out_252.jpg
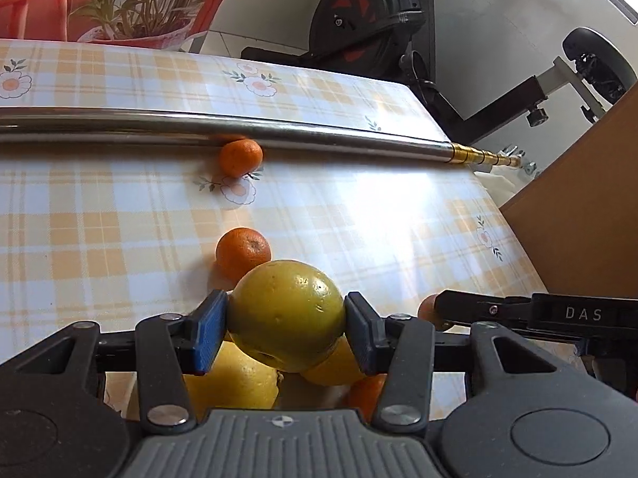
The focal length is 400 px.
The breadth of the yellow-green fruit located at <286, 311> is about 0.042 m.
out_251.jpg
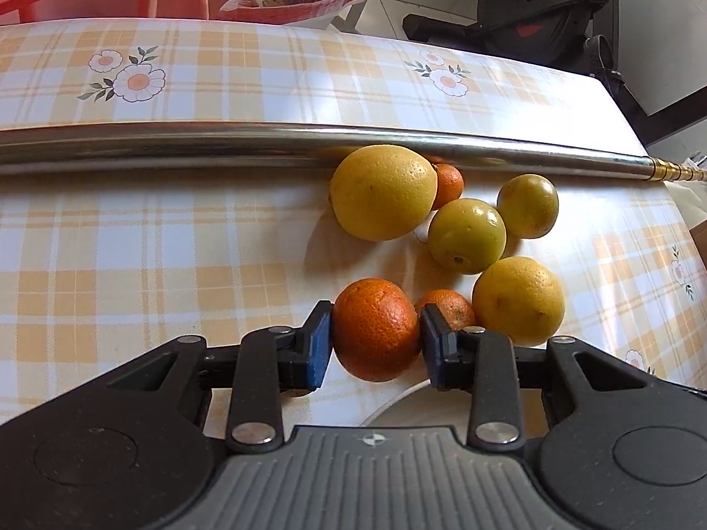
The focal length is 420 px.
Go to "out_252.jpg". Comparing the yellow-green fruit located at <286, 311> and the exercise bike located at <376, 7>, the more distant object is the exercise bike.
